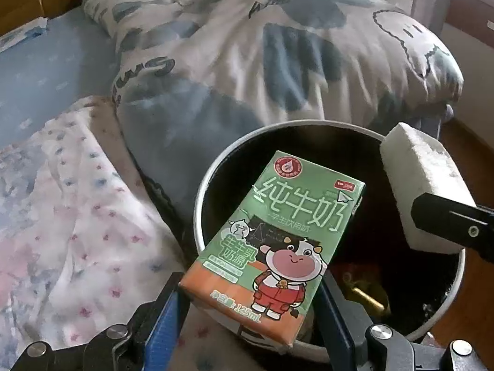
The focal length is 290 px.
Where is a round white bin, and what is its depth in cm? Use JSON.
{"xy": [211, 176], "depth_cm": 20.8}
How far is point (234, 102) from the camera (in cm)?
28.9
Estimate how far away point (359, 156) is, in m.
0.258
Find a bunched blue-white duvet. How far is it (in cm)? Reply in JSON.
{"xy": [262, 50], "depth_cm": 32.5}
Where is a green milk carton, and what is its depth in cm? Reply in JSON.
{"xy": [278, 242], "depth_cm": 11.0}
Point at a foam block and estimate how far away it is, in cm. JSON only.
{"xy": [425, 186], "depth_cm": 12.9}
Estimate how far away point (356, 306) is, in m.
0.088
